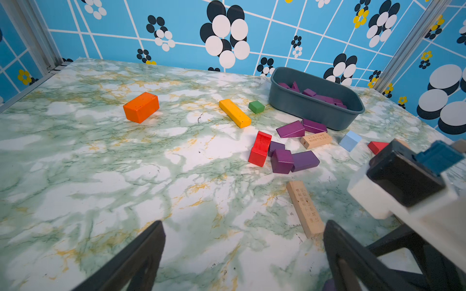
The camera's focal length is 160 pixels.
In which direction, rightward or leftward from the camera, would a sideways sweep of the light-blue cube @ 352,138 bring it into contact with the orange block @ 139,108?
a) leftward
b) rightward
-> a) leftward
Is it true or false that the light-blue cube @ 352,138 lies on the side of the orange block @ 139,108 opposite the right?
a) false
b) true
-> a) false
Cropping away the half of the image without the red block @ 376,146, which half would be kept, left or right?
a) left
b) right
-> b) right
